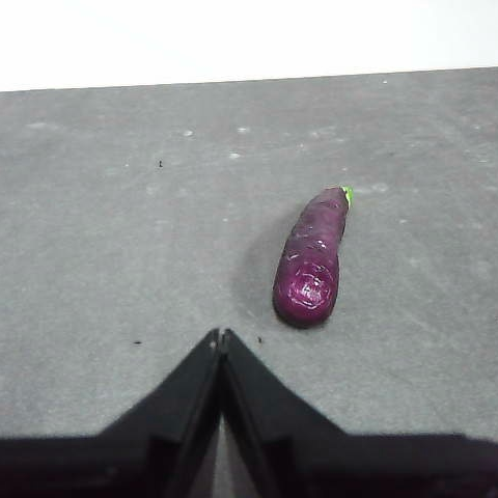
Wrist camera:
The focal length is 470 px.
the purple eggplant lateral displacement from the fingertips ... 0.049 m to the right
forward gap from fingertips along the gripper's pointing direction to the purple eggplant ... 0.129 m
